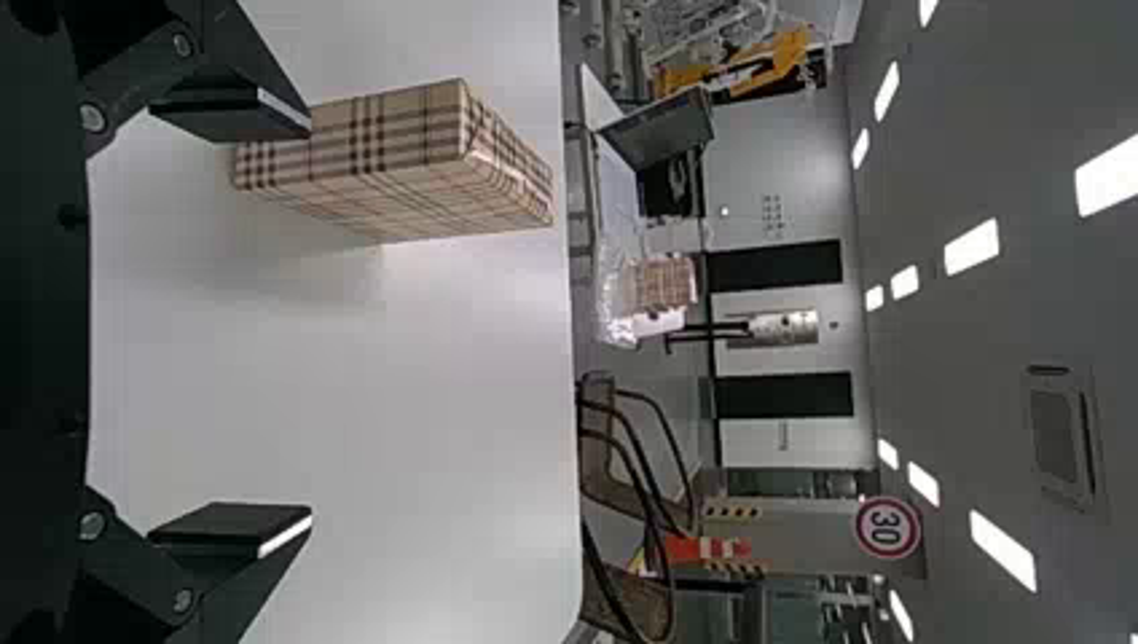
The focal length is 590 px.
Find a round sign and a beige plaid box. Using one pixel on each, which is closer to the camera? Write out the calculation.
Round sign: pixel (887, 524), depth ≈ 434.7 cm
Beige plaid box: pixel (411, 167), depth ≈ 21.4 cm
Comparison: 21.4 < 434.7
Answer: beige plaid box
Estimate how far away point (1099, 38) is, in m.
2.978
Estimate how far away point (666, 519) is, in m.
1.793
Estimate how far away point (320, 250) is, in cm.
29.4
